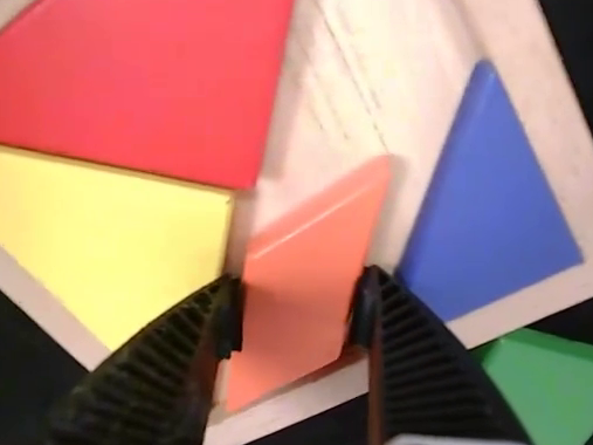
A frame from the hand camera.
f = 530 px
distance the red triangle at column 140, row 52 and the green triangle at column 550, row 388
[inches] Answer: 4.6 in
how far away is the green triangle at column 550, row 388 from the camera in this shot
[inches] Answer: 5.0 in
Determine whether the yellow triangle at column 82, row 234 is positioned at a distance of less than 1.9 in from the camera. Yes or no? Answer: no
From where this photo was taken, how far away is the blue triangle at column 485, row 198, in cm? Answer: 10.7 cm
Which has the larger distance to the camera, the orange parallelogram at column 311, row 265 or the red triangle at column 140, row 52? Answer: the orange parallelogram
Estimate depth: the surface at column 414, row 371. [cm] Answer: 9.4 cm
